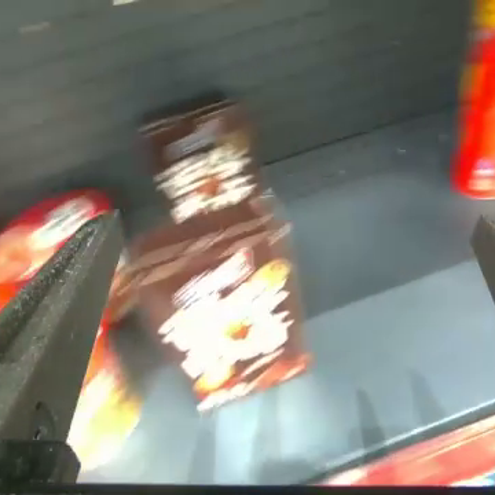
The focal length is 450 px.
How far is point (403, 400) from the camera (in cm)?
33.2
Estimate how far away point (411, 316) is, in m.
0.382
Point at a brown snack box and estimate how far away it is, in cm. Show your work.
Position in the image: (215, 270)
Edge pixels: (149, 329), (295, 282)
Size in the image = √((295 - 149)² + (329 - 282)²) = 153 px
True size ≈ 9.2 cm
Distance = focal length · true size / size in the image = 450 · 9.2 / 153 = 27.1 cm
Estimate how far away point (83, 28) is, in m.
0.351
